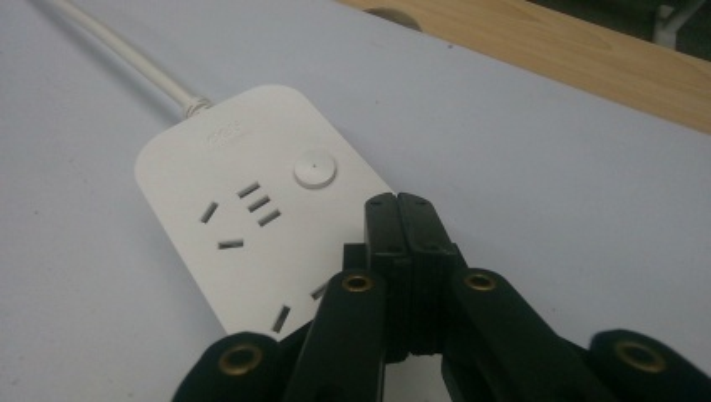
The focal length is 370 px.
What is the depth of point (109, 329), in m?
0.127
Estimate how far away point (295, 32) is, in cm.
20.2
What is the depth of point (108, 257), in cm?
13.8
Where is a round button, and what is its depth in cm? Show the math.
Location: (314, 171)
Edge pixels: (294, 169), (336, 169)
Apparent size = 336 − 294 = 42 px
Actual size ≈ 1.4 cm
Depth = focal length × actual size ÷ apparent size = 370 × 1.4 ÷ 42 = 12.3 cm
